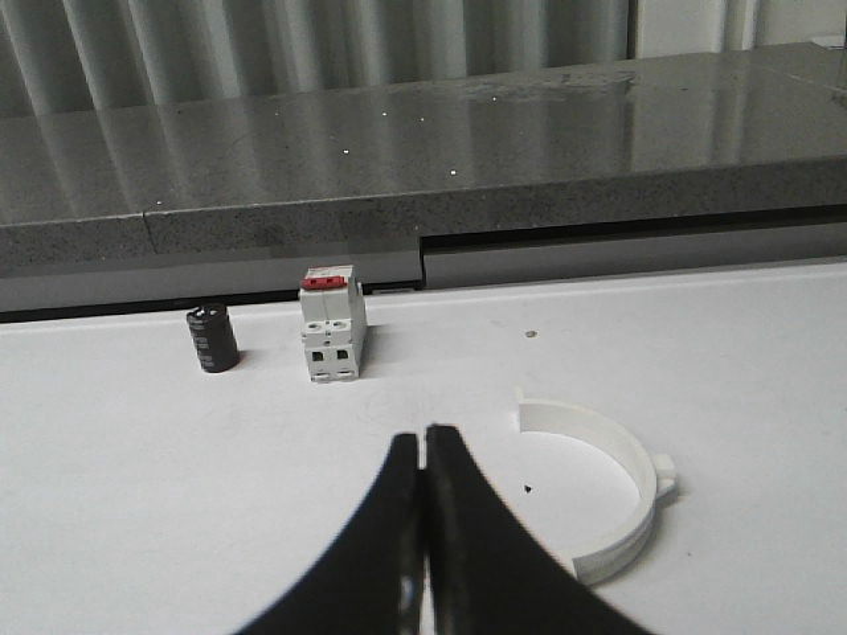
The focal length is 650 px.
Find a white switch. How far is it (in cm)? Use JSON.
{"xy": [331, 326], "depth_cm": 46.1}
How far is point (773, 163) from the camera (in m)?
0.52
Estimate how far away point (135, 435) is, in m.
0.44
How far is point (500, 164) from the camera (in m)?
0.58
